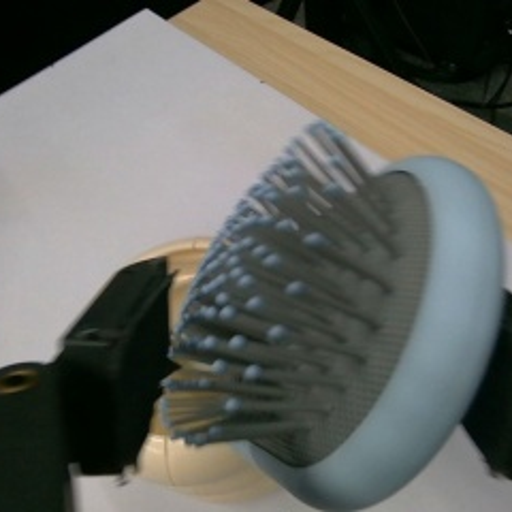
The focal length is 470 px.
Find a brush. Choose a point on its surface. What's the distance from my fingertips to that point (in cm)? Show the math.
Where the fingertips would meet: pixel (287, 282), depth ≈ 11.2 cm
Brush: pixel (336, 333), depth ≈ 7.3 cm
Ahead = object depth − fingertip depth = 7.3 − 11.2 = -3.9 cm
Right of the fingertips ≈ 0.5 cm
Down from the fingertips ≈ 0.6 cm
Total distance = √(ahead² + right² + down²) = √((-3.9)² + 0.5² + 0.6²) = 4.0 cm
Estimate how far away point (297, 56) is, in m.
0.46
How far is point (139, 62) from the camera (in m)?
0.46
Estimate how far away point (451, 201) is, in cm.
7.3
